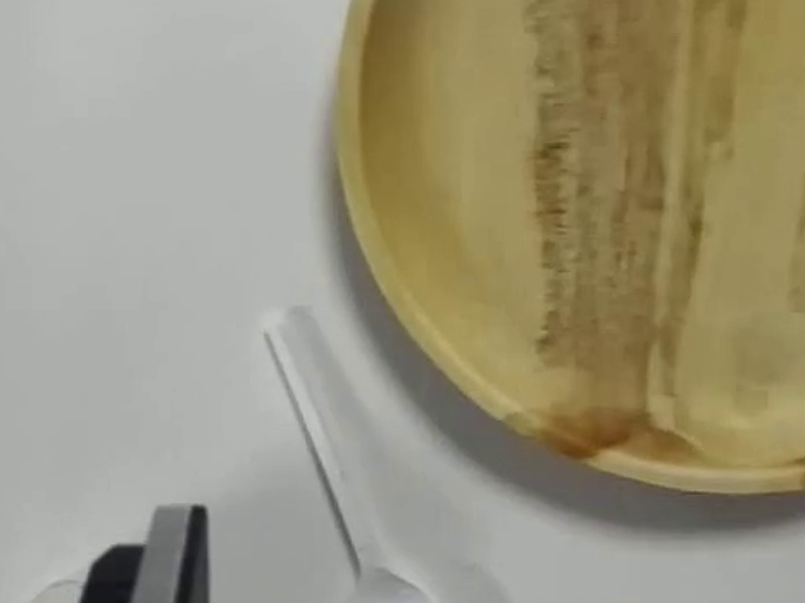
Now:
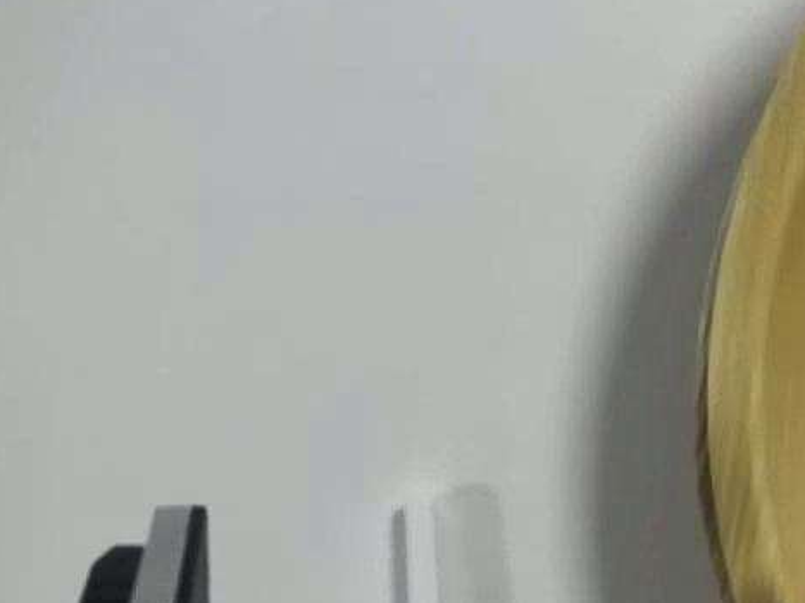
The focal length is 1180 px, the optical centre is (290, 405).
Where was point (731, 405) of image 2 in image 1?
[370, 245]
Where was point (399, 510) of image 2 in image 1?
[265, 333]
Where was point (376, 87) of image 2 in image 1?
[177, 136]
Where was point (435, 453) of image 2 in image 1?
[272, 300]
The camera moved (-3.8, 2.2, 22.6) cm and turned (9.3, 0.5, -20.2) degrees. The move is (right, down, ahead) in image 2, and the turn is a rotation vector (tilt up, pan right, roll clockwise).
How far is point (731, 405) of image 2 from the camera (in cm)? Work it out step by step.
Same point in image 1: (370, 245)
Lens distortion: small
Corrected for the turn = (370, 245) rotated by (-9.3, -0.5, 20.2) degrees = (376, 469)
Parallax in x = 376 - 731 = -355 px
Pixels from centre = 376 - 290 = 86 px
Depth = (focal length * move right - pixels from centre * move ahead) / parallax = (1180 * (-3.8) - 86 * 22.6) / (-355) = (-4484 - 1943.6) / (-355) = -6427.6 / (-355) = 18.1 cm
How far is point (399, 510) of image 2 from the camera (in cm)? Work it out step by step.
Same point in image 1: (265, 333)
Lens distortion: small
Corrected for the turn = (265, 333) rotated by (-9.3, -0.5, 20.2) degrees = (248, 515)
Parallax in x = 248 - 399 = -151 px
Pixels from centre = 248 - 290 = -42 px
Depth = (focal length * move right - pixels from centre * move ahead) / parallax = (1180 * (-3.8) - (-42) * 22.6) / (-151) = (-4484 - (-949.2)) / (-151) = -3534.8 / (-151) = 23.4 cm
